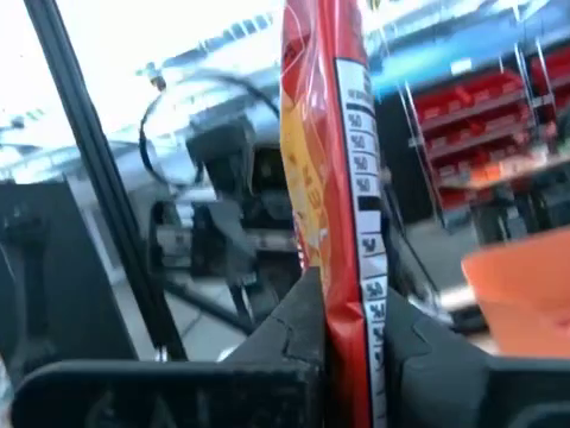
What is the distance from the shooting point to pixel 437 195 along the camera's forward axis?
11.813 ft

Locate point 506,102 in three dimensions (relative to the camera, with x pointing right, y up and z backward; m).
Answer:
(2.040, 1.023, -3.490)

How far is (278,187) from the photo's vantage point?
0.30m

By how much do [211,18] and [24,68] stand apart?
1.75 meters

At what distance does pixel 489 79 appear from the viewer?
3.53 meters

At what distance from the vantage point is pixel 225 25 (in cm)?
379.4

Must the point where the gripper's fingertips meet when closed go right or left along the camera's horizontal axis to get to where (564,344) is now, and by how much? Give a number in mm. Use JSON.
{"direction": "right", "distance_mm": 266}

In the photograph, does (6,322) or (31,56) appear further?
(31,56)

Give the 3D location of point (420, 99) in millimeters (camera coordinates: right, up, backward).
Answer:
(1314, 1108, -3693)

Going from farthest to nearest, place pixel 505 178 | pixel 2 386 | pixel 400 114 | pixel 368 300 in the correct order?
pixel 400 114 > pixel 505 178 > pixel 2 386 > pixel 368 300

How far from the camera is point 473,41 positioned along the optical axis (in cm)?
362.7

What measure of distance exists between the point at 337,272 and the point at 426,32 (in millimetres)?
4305

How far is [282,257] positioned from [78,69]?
0.49m

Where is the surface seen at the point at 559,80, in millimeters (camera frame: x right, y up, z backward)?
(2469, 1200, -3386)

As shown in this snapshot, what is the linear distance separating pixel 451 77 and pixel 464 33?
0.45 meters

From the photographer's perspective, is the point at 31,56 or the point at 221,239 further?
the point at 31,56

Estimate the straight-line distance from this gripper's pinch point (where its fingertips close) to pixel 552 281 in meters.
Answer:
0.54

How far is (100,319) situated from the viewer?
2.93m

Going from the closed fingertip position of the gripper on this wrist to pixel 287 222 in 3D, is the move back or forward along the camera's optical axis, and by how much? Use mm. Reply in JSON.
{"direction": "forward", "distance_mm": 183}

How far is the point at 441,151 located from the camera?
360.0 cm

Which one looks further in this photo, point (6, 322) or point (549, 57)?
point (549, 57)

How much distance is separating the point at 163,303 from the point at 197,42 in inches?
147.75

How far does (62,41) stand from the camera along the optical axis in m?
0.57

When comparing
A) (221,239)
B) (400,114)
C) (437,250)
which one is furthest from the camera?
(400,114)

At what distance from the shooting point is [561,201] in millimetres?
2393

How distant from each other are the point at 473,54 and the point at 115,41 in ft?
11.24

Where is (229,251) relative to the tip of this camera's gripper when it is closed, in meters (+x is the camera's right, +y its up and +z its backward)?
(-0.052, -0.008, -0.168)
